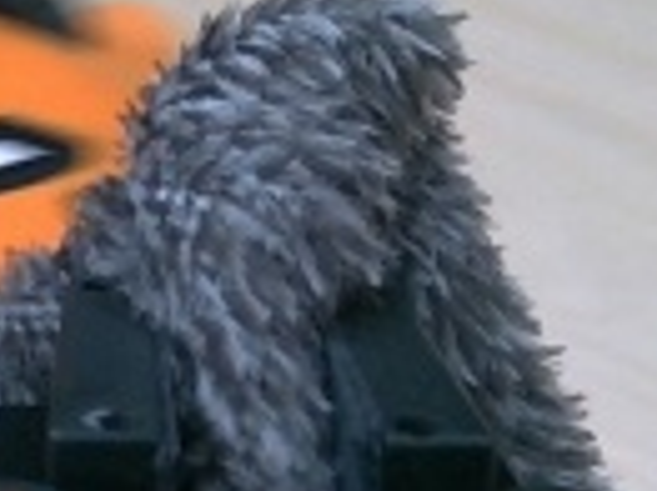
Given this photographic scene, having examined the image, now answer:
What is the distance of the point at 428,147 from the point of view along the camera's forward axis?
0.102 m

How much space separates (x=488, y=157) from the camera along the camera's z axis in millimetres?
283

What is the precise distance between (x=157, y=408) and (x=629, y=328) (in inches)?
7.07

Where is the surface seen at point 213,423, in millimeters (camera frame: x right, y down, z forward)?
(-9, 13, 80)

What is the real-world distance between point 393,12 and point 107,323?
0.039 metres

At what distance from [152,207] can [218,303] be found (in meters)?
0.011

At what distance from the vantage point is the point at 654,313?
241 millimetres

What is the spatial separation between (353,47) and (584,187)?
18.2 centimetres

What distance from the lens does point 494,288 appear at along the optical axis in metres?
0.102

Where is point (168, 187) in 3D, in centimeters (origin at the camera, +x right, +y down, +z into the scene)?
(-1.4, -0.5, 9.1)

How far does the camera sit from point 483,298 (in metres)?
0.101

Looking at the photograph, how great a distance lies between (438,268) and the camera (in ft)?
0.327

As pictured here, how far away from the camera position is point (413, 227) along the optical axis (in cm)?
9.9

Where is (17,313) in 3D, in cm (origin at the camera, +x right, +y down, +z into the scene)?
(-2.7, 0.6, 9.2)

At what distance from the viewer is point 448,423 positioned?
0.249 feet

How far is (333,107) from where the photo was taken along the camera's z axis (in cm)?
9.6

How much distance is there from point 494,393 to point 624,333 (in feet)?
0.475
